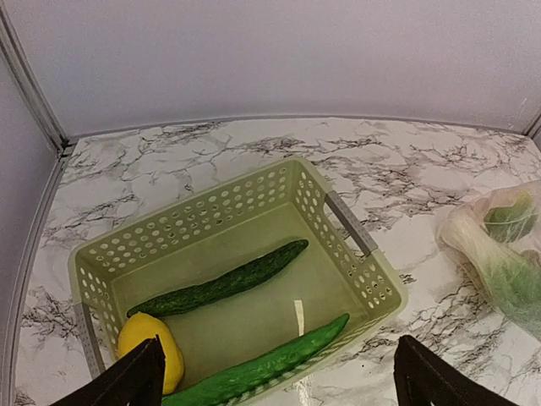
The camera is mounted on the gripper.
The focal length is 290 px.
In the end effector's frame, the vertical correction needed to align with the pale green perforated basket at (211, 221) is 6.8 cm down.
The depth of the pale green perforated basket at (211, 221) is 33.9 cm.
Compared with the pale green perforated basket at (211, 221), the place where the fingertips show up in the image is lower.
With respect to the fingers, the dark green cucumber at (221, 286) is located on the left.
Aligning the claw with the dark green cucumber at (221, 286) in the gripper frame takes 5.9 cm left and 11.2 cm down.
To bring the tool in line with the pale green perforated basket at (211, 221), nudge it left.
